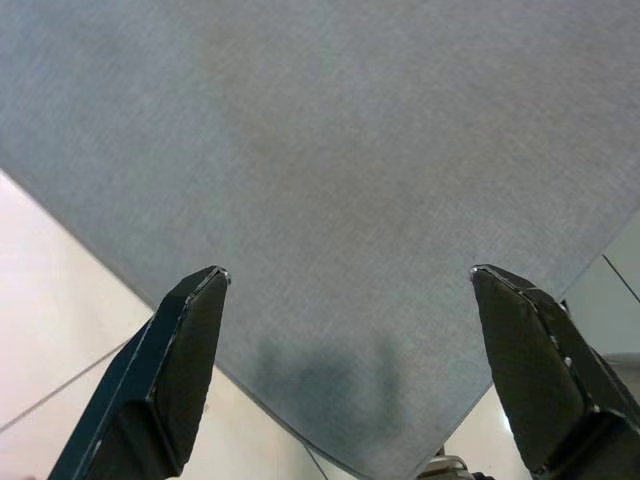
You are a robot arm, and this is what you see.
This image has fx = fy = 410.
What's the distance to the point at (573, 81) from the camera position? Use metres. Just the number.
0.251

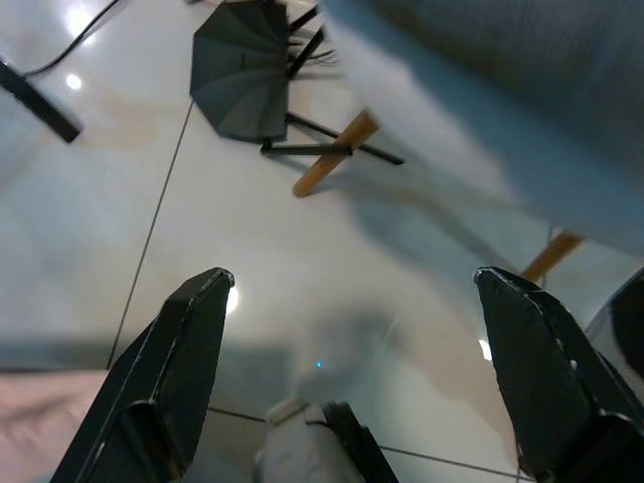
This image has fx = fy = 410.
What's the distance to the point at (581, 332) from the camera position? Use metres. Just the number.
0.078

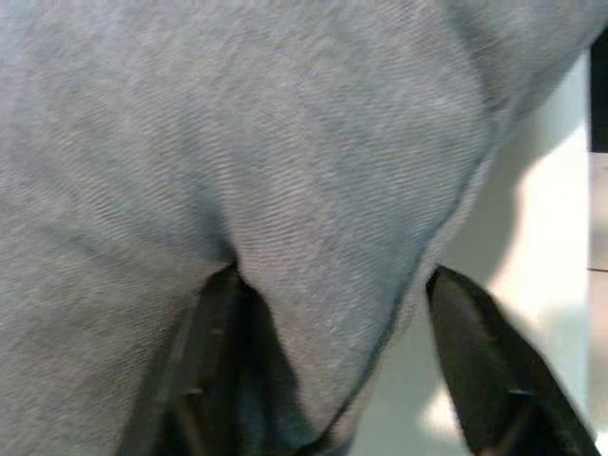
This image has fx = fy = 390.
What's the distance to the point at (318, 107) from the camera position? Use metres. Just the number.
0.080

